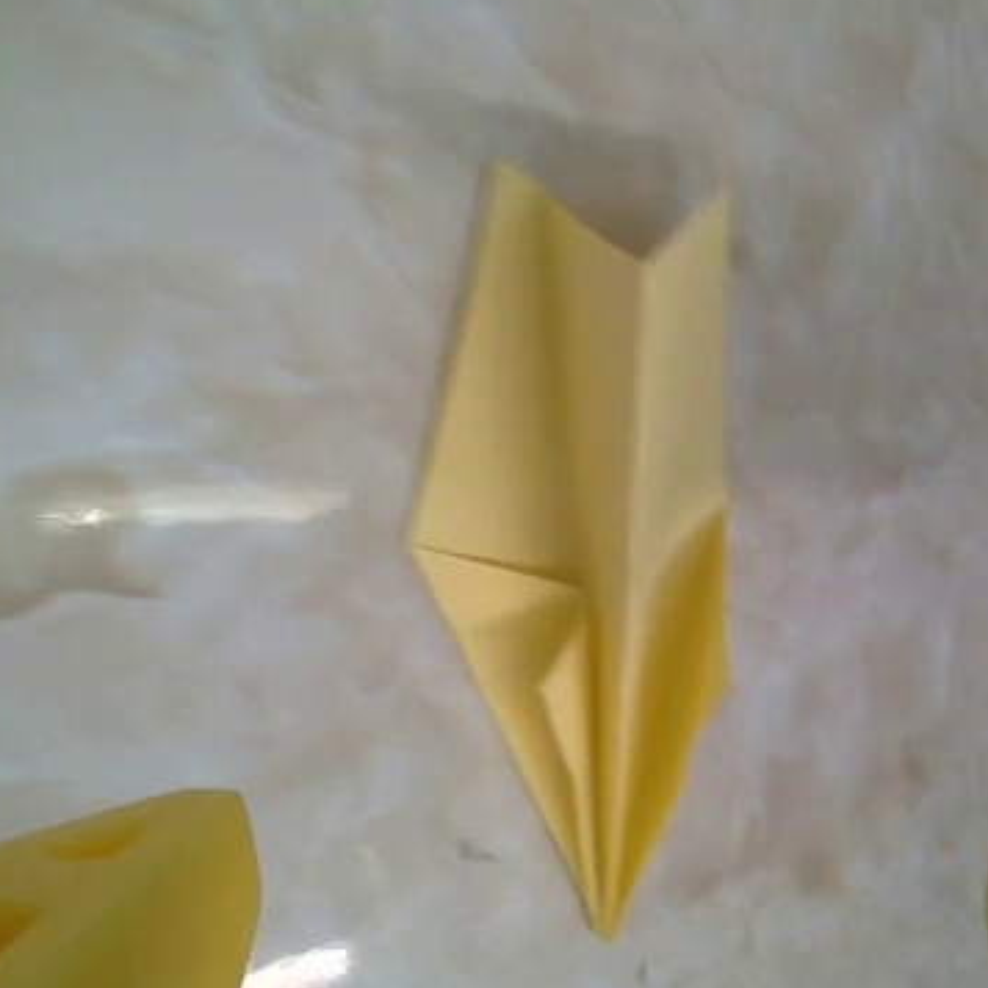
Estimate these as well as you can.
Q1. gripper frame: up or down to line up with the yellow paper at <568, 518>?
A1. down

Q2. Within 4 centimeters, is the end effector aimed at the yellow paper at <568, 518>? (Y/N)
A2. N

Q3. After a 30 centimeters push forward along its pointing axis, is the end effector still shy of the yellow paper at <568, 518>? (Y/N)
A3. N

